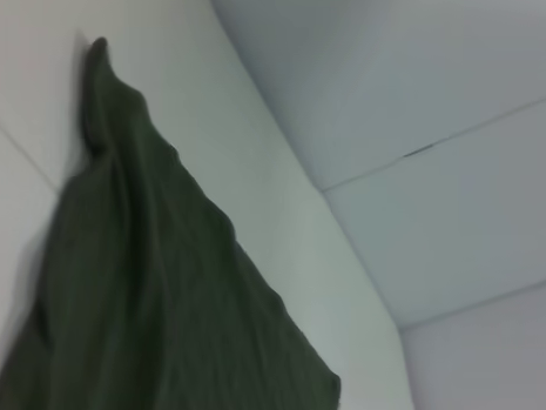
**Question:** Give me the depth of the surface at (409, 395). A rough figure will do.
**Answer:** 1.24 meters

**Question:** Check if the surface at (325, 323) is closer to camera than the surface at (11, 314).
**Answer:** no

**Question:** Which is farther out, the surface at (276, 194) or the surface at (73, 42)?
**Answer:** the surface at (276, 194)

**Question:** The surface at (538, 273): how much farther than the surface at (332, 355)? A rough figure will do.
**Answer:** 0.39 meters

